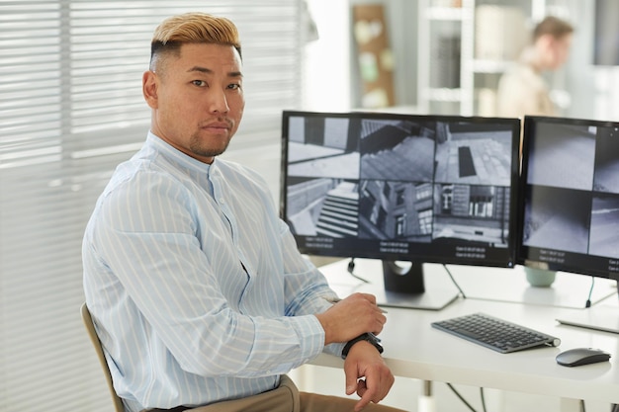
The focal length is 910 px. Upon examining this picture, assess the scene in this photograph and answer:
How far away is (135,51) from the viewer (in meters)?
2.76

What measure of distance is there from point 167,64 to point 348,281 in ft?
3.13

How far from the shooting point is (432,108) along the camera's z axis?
20.6 ft

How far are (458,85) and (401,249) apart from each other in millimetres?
3970

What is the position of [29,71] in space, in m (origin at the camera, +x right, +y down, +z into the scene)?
(-0.75, -0.36, 2.42)

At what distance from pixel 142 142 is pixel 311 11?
9.39 feet

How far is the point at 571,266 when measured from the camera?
2262 mm

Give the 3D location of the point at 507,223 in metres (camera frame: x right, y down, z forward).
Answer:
(0.51, 0.05, 2.31)

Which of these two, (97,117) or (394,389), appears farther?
(394,389)

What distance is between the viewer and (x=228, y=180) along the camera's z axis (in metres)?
2.09

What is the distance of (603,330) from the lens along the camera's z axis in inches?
85.1

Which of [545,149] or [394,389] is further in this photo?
[394,389]

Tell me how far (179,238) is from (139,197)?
4.4 inches

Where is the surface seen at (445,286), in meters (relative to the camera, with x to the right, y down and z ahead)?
(0.38, 0.22, 2.54)

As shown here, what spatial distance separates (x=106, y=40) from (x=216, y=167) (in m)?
0.83

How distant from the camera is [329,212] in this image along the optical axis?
242cm

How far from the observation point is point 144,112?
9.37 feet

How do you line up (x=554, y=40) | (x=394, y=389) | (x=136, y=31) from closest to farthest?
(x=136, y=31), (x=394, y=389), (x=554, y=40)

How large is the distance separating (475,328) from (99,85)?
4.26 ft

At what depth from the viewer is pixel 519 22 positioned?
6031mm

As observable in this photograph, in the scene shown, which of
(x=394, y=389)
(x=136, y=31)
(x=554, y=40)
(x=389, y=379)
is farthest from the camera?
(x=554, y=40)

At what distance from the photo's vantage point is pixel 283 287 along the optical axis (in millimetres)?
2125
